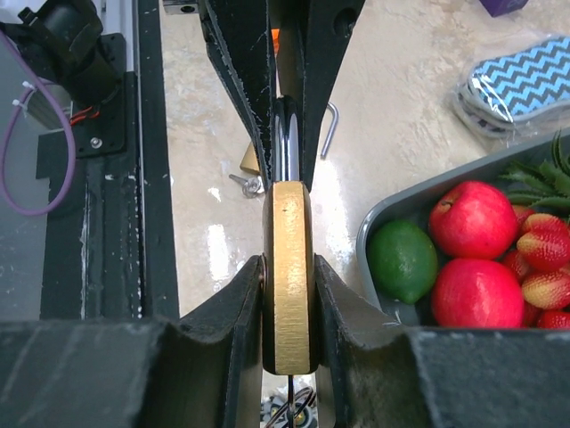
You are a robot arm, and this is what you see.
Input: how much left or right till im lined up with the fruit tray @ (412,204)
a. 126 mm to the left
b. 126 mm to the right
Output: b
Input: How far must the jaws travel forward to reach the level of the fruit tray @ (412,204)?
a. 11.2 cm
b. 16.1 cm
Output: b
